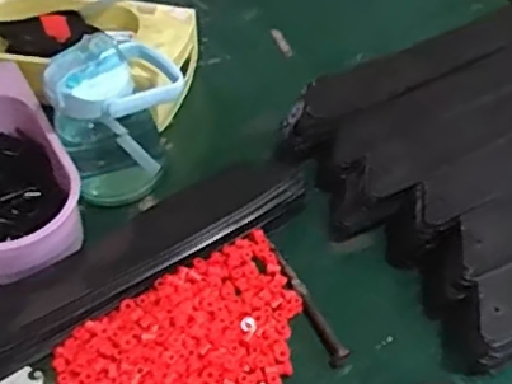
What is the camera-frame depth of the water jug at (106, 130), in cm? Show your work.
Edges: (114, 33), (114, 206)
Actual size parallel to the image plane ≈ 19.5 cm
Size in the image = 206 - 33 = 173 px
Focal length ≈ 730 px
Distance from the camera = focal length * actual size / size in the image = 730 * 19.5 / 173 = 82.3 cm
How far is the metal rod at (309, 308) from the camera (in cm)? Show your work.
Edges: (275, 248), (337, 368)
Actual size parallel to the image plane ≈ 13.4 cm
Size in the image = sqrt((337 - 275)^2 + (368 - 248)^2) = 135 px
Distance from the camera = focal length * actual size / size in the image = 730 * 13.4 / 135 = 72.5 cm
